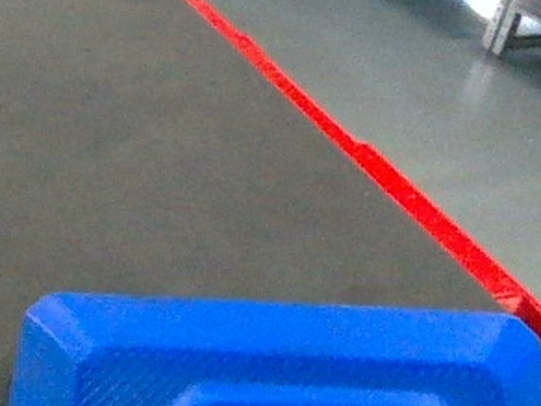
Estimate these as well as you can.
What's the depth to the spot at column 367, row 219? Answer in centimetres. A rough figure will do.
Roughly 65 cm from the viewpoint.
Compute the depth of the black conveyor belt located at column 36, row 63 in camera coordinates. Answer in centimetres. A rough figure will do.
Looks like 78 cm.
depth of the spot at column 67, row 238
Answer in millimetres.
The spot at column 67, row 238 sits about 542 mm away.
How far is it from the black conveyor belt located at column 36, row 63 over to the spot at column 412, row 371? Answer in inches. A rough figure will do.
It's about 30 in.
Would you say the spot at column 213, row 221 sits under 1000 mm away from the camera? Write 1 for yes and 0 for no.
1
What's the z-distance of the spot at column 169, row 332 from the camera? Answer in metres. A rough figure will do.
It's 0.07 m away.
